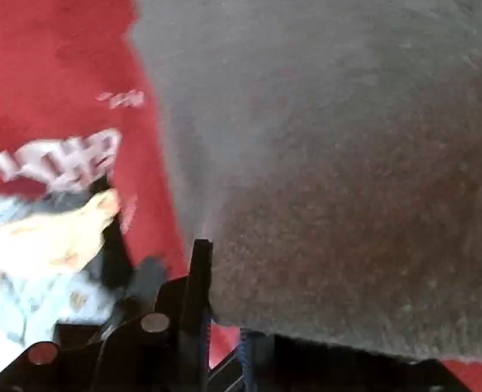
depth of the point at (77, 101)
40.7 cm
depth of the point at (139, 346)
7.4 cm
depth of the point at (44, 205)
78.8 cm
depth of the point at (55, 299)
81.3 cm
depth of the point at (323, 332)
6.9 cm
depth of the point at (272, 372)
7.3 cm
